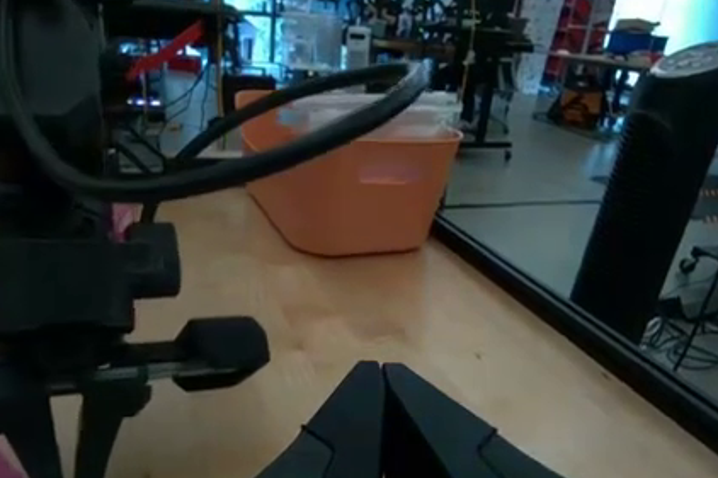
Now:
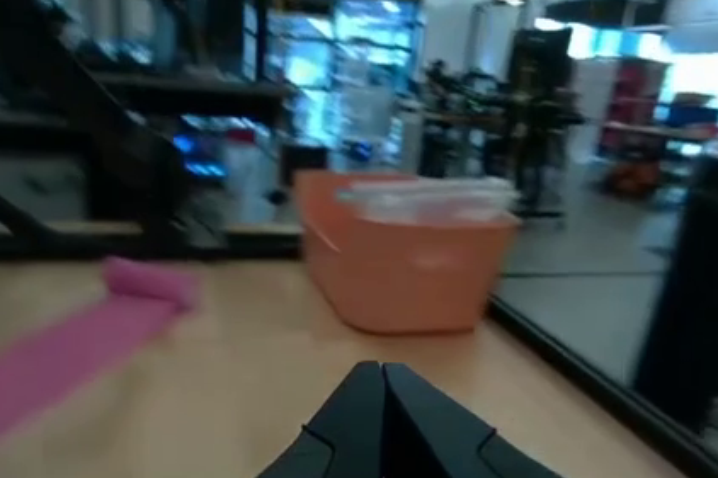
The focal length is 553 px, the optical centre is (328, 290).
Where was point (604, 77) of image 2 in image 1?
[553, 2]
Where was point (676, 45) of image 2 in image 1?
out of view
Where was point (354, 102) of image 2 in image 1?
[298, 27]
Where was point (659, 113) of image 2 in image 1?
[606, 41]
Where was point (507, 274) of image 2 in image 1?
[456, 205]
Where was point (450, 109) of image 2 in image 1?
[398, 36]
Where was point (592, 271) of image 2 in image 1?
[538, 200]
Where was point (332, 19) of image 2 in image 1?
out of view
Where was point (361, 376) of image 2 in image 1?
on the gripper
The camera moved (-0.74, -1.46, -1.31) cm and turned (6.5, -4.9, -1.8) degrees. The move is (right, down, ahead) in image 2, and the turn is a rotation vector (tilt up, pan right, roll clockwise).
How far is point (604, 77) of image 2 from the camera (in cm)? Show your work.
In image 1: (553, 2)
Lens distortion: small
Without the rotation = (553, 2) rotated by (-6.5, 4.9, 1.8) degrees = (605, 76)
Parallax in x = 605 - 604 = 1 px, too small to triangulate
Depth ~ 495.4 cm
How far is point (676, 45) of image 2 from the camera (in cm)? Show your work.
In image 1: out of view, so can't triangulate
Depth ~ 463.0 cm
